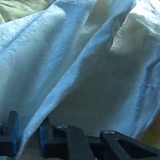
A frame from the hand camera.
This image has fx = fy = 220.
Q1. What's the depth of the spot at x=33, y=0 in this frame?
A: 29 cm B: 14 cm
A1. A

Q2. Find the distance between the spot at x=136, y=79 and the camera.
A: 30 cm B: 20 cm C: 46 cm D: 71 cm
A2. B

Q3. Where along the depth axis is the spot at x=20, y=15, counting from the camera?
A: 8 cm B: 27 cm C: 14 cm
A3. B

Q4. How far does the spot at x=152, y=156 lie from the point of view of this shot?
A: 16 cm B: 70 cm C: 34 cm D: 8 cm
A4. D

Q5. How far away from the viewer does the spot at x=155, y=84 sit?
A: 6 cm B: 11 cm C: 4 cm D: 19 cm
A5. D

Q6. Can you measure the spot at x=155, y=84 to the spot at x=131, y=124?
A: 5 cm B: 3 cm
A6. A

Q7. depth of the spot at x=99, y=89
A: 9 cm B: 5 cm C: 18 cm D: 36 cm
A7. C

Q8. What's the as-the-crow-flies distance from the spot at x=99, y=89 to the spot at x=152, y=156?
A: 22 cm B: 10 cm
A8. B

